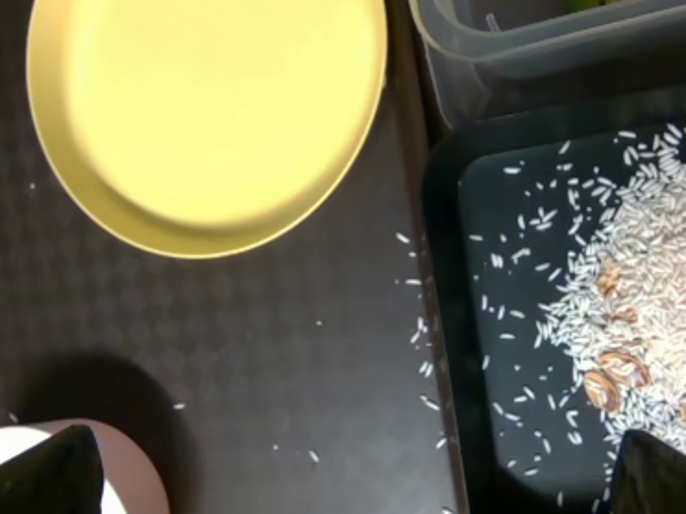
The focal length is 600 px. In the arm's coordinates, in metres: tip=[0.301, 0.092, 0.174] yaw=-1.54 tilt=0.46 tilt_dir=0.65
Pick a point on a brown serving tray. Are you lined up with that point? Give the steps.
Brown serving tray: pixel (281, 376)
Where the gripper would land: (465, 319)
Gap right in the image ≈ -0.089 m
Gap up in the image ≈ -0.032 m
Image right, in the arm's axes = (cos(yaw), sin(yaw)) = (cos(-1.54), sin(-1.54)) = (0.031, -1.000)
Image up, in the arm's axes = (-sin(yaw), cos(yaw)) = (1.000, 0.031)
Move = gap right * image right + gap up * image up = -0.089 * (0.031, -1.000) + (-0.032) * (1.000, 0.031) = (-0.035, 0.088) m
Target = tip + move = (0.301, 0.092) + (-0.035, 0.088) = (0.266, 0.180) m
Length of the move = sqrt((-0.035)^2 + 0.088^2) = 0.095 m
Lined up (within 0.02 m)? 0.095 >= 0.02, so no
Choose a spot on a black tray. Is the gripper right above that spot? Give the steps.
Black tray: pixel (505, 302)
Where the gripper would land: (465, 319)
Gap right in the image ≈ 0.017 m
Gap up in the image ≈ 0.007 m
Image right, in the arm's axes = (cos(yaw), sin(yaw)) = (cos(-1.54), sin(-1.54)) = (0.031, -1.000)
Image up, in the arm's axes = (-sin(yaw), cos(yaw)) = (1.000, 0.031)
Move = gap right * image right + gap up * image up = 0.017 * (0.031, -1.000) + 0.007 * (1.000, 0.031) = (0.008, -0.017) m
Target = tip + move = (0.301, 0.092) + (0.008, -0.017) = (0.309, 0.075) m
Length of the move = sqrt(0.008^2 + (-0.017)^2) = 0.019 m
Lined up (within 0.02 m)? 0.019 < 0.02, so yes
